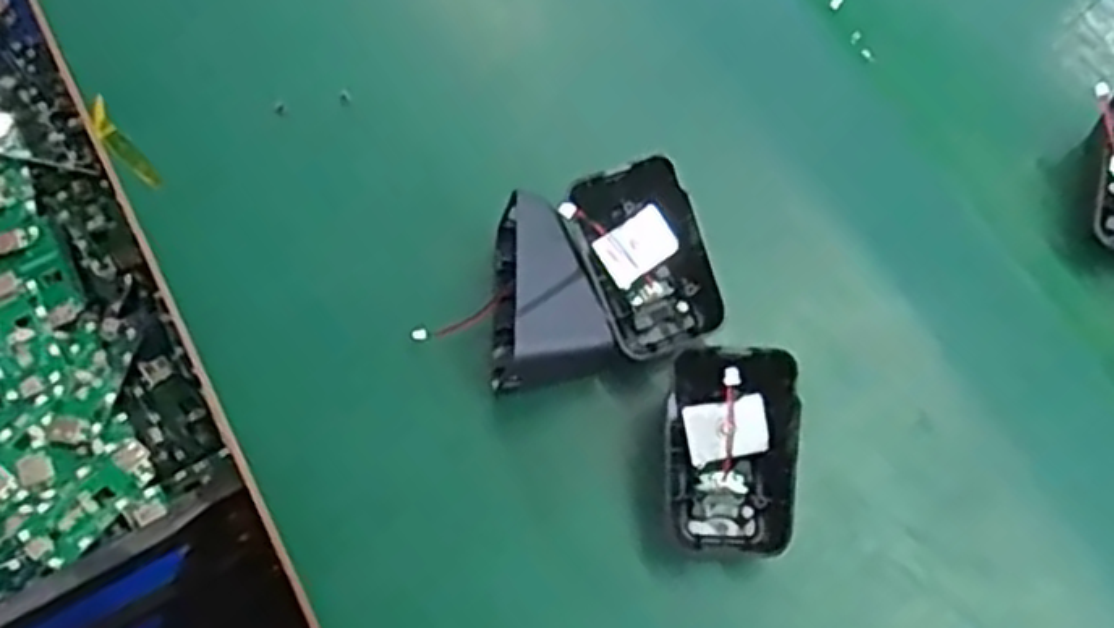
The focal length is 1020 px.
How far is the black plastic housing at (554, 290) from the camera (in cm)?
37.0
